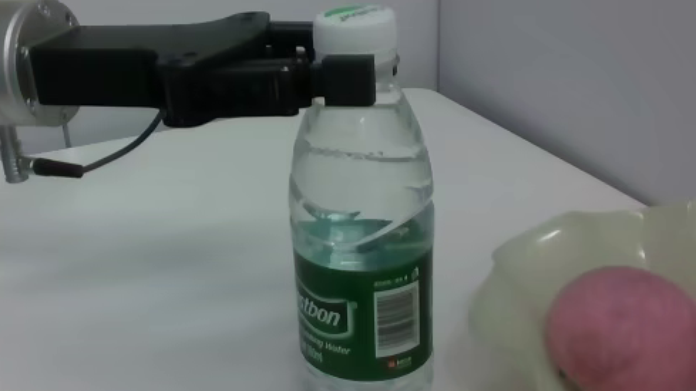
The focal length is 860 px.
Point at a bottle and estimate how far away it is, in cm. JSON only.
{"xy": [362, 178], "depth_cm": 33.7}
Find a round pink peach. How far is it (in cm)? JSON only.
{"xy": [621, 323], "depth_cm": 35.8}
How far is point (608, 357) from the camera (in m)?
0.360
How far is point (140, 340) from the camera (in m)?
0.455
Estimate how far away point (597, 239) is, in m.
0.439
